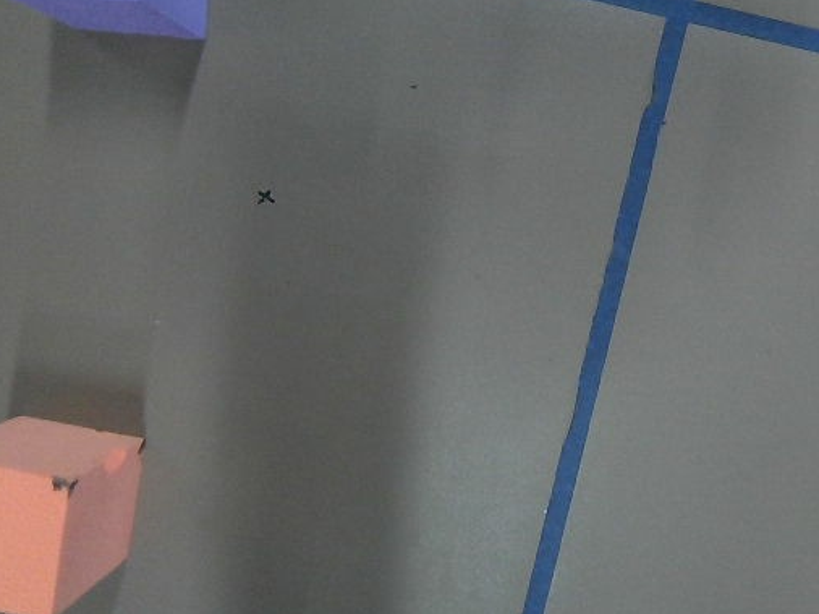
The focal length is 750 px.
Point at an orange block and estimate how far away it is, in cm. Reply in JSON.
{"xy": [49, 537], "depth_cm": 29.3}
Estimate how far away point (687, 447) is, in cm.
35.8
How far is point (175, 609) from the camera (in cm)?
36.3
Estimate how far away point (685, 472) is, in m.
0.359
